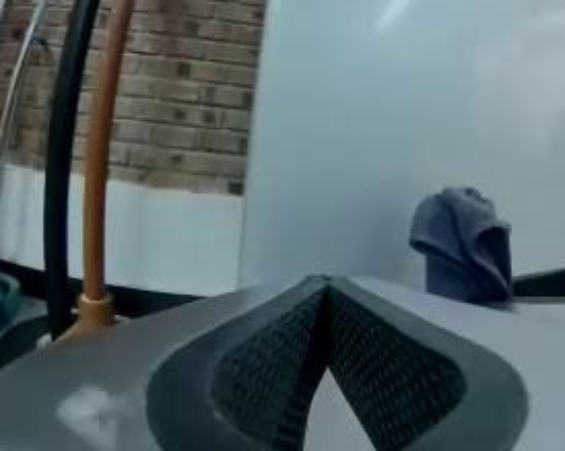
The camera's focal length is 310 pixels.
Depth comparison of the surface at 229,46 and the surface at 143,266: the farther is the surface at 143,266.
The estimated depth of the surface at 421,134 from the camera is 8.0 in.
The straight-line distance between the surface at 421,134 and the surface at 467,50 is 3.2 in.
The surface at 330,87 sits 7.5 in from the camera.
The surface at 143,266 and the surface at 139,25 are 25.0 in apart.
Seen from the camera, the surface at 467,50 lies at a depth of 7.4 in.
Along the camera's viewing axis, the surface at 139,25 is 26.7 in out.
